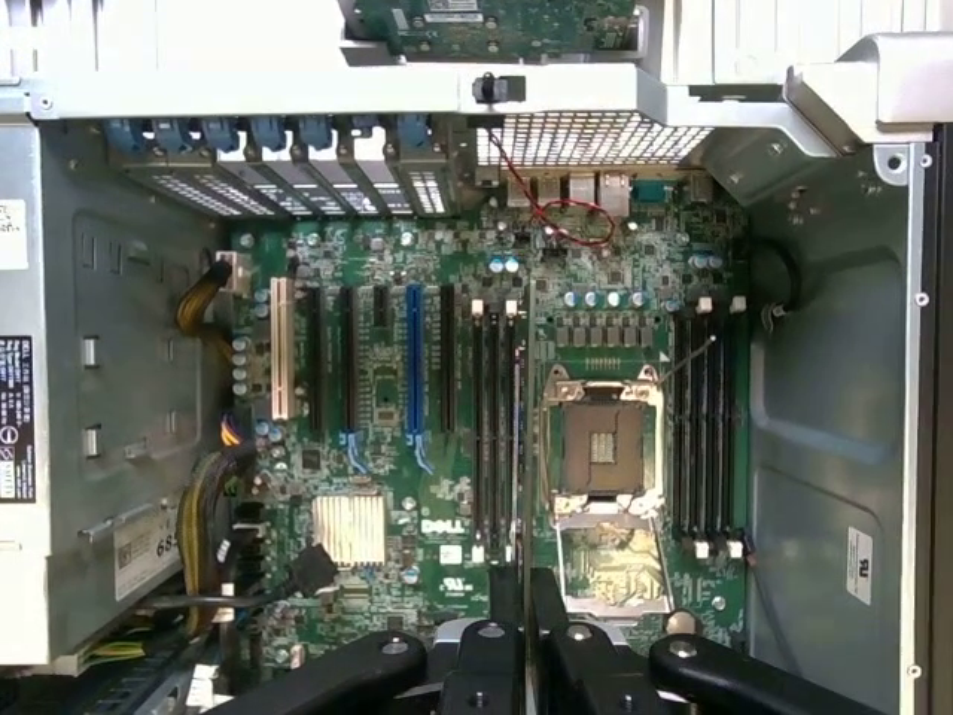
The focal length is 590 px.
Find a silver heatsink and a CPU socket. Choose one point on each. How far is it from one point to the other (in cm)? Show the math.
Silver heatsink: pixel (346, 528), depth ≈ 36.3 cm
CPU socket: pixel (603, 449), depth ≈ 36.6 cm
Gap across the image ≈ 16.8 cm
Depth gap = 36.6 - 36.3 = 0.3 cm
Straight-line distance = √(gap across the image² + depth gap²) = √(16.8² + 0.3²) = 16.8 cm
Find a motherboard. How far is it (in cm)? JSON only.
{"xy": [596, 253], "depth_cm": 36.4}
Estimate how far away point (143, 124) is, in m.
0.249
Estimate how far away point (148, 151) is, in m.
0.254
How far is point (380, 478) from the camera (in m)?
0.370
